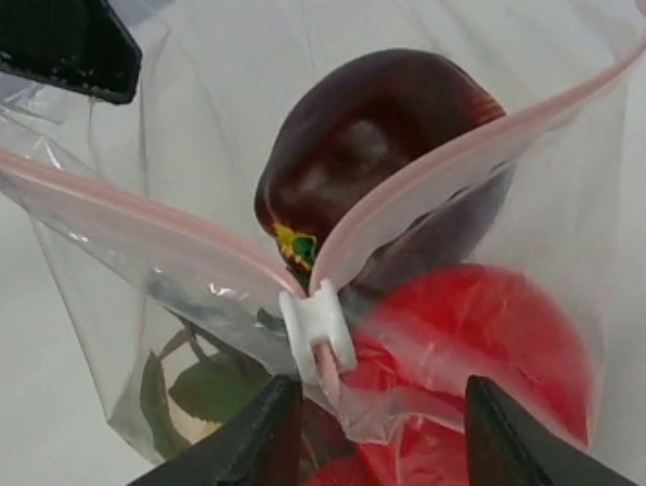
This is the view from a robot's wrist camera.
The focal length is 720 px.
From where this photo was taken, how far away is pixel column 97, row 353? Measure in cm.
47.8 cm
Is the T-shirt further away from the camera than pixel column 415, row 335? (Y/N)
I can't see the T-shirt here.
